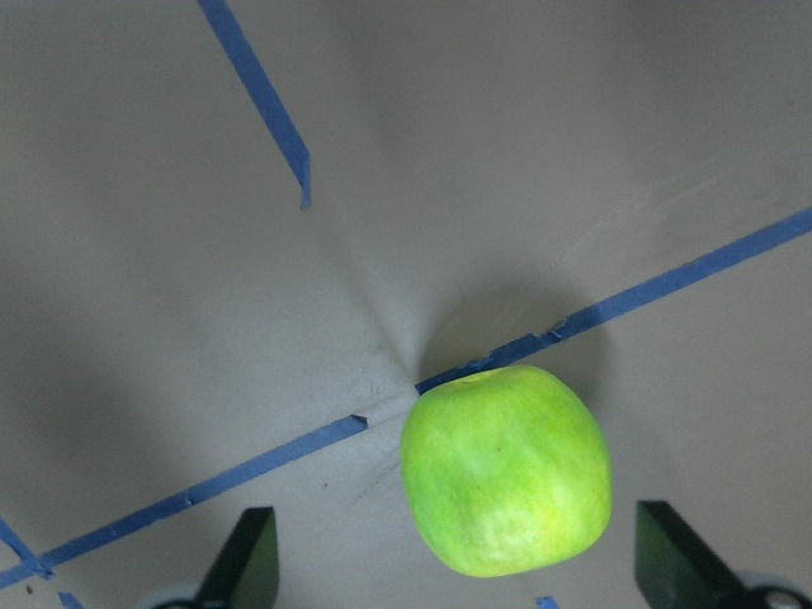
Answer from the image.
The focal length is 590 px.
- the green apple offset from gripper (L/R): 2 centimeters to the right.
- the green apple z-depth: 21 centimeters.
